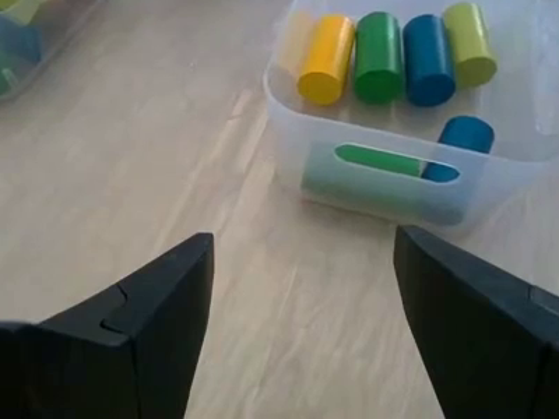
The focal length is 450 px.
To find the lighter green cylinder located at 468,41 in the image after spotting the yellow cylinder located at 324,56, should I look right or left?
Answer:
Right
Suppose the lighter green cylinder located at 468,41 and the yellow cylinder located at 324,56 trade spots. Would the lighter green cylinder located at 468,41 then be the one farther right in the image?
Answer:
No
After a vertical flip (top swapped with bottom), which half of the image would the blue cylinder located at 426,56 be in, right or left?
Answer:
Right
